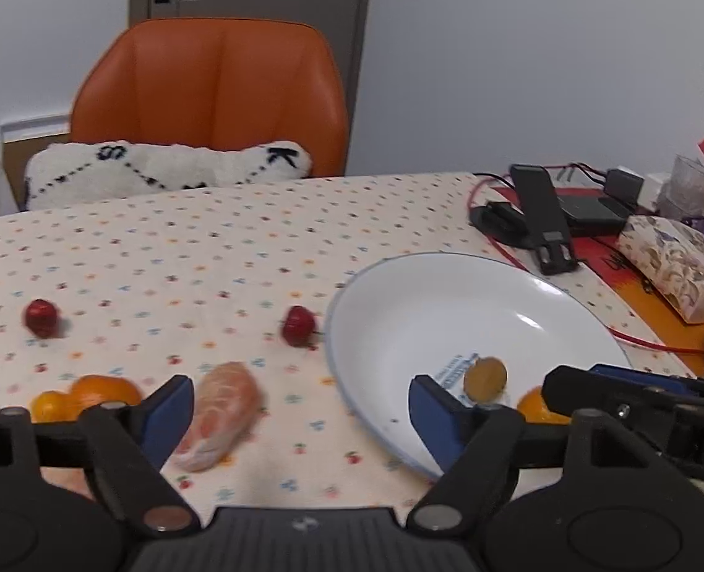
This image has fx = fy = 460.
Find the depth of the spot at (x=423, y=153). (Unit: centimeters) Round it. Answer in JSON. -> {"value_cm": 147}
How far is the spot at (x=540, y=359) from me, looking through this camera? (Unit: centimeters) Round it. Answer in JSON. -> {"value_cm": 31}
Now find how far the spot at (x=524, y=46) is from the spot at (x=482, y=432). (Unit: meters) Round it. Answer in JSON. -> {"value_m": 1.18}
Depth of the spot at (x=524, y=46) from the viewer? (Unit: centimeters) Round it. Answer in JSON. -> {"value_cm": 100}
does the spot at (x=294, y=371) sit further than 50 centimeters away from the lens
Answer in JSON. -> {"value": false}
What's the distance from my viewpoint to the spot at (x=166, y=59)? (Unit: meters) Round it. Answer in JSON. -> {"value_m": 0.68}
